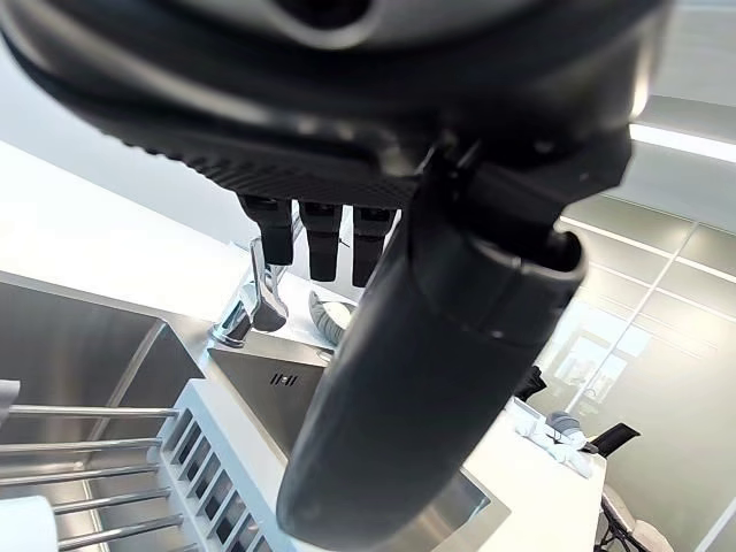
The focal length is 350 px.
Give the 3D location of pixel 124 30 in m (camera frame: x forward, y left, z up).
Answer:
(0.037, 0.028, 0.028)

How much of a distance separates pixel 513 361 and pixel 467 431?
1.9 centimetres

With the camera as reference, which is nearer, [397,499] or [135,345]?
[397,499]

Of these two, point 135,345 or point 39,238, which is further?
point 39,238

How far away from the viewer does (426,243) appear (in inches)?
2.36

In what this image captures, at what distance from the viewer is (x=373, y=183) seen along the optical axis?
72 millimetres

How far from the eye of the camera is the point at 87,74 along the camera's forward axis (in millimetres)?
39

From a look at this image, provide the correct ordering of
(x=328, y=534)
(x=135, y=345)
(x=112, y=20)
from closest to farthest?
(x=112, y=20) < (x=328, y=534) < (x=135, y=345)

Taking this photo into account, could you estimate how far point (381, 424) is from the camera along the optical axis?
7.2cm

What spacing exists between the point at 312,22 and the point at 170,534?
13.68 inches

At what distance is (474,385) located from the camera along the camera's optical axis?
6.7 centimetres

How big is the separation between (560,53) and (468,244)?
0.03m

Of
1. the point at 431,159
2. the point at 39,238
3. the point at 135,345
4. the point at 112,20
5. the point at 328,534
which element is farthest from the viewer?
the point at 39,238

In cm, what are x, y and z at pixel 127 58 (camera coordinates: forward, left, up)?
(3.9, 2.9, 2.6)

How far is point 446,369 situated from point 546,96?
4.7 cm

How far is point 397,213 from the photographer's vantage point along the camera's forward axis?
0.12m

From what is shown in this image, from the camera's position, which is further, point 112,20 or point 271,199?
point 271,199

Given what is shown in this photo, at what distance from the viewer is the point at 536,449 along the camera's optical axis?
0.96 meters

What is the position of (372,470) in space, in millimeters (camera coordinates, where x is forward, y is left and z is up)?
(76, 3, -39)

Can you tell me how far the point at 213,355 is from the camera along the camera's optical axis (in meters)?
0.47

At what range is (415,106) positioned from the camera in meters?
0.05

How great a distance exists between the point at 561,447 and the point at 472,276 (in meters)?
1.14
